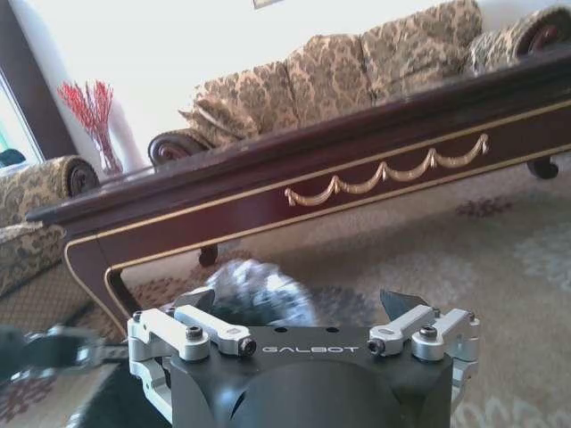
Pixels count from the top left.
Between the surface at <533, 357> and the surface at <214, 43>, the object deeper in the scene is the surface at <214, 43>.
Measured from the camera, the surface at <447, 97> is 0.7 metres away.
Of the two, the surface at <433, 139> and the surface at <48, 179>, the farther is the surface at <48, 179>.
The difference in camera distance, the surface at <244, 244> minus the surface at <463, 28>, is -0.4 metres.
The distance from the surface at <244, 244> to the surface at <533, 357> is 1.3 metres.
